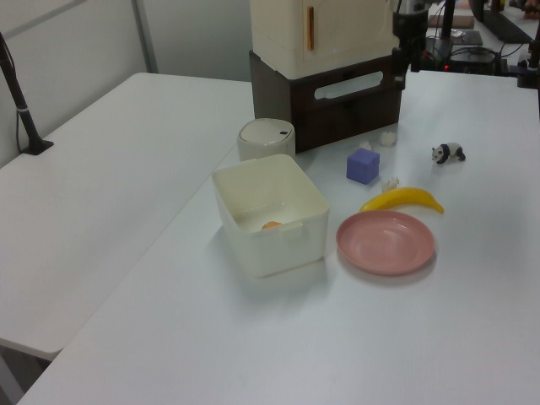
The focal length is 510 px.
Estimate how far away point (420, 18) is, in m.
1.086
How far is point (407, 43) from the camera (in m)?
1.121
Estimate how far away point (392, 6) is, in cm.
108.8
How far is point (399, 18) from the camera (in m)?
1.098
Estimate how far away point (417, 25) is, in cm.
109.2
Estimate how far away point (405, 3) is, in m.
1.061
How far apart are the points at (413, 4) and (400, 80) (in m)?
0.166
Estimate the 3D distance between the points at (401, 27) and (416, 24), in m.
0.032
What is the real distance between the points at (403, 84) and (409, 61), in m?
0.055
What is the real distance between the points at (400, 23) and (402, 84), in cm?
13.7
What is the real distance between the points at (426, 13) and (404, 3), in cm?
6.9
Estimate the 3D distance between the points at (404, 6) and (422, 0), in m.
0.103
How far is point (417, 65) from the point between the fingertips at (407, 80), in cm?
4.8
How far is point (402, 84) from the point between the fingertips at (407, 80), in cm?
5.1
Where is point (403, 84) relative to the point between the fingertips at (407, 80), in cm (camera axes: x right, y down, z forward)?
-2.1, 2.0, -4.3
